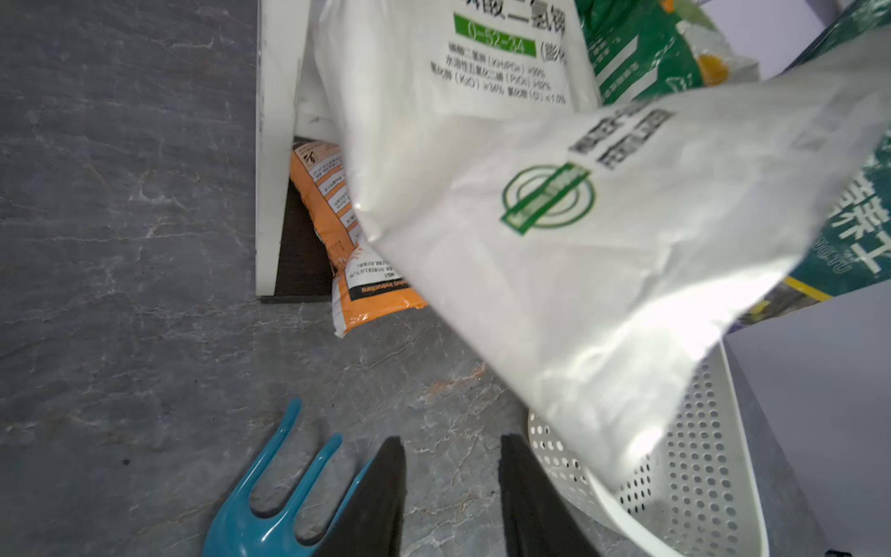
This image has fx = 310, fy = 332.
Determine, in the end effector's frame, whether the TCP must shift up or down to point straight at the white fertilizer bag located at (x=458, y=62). For pointing at the white fertilizer bag located at (x=458, y=62), the required vertical shift in the gripper's frame is up.
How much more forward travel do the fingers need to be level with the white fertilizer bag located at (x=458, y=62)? The axial distance from the jaws to the white fertilizer bag located at (x=458, y=62) is 90mm.
